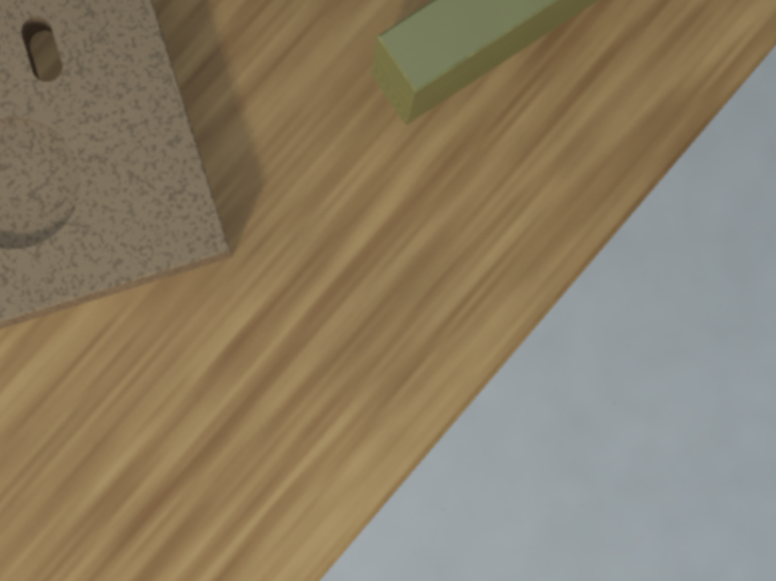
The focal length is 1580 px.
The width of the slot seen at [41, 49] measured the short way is 1cm.
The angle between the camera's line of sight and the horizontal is 83°.
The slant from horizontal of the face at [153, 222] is 0°.
